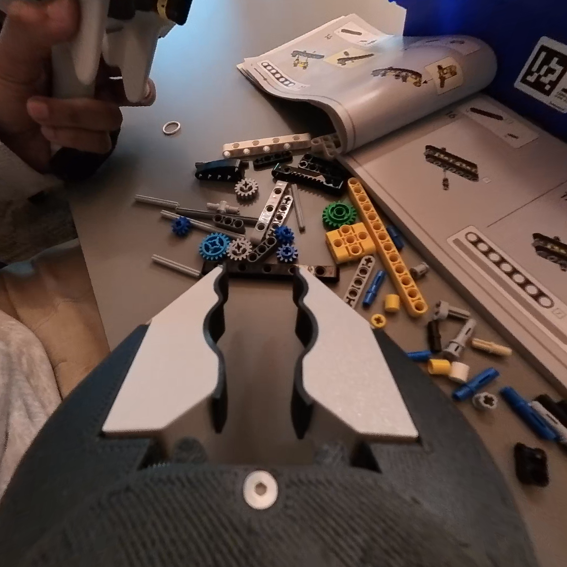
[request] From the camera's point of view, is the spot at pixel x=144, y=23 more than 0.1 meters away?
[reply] Yep.
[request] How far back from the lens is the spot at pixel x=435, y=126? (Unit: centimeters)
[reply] 22.0
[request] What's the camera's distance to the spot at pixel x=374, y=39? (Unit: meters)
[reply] 0.280
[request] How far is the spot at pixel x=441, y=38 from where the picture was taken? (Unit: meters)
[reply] 0.235
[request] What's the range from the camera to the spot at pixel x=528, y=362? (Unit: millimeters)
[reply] 151
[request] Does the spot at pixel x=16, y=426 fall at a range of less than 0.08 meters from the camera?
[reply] Nope.
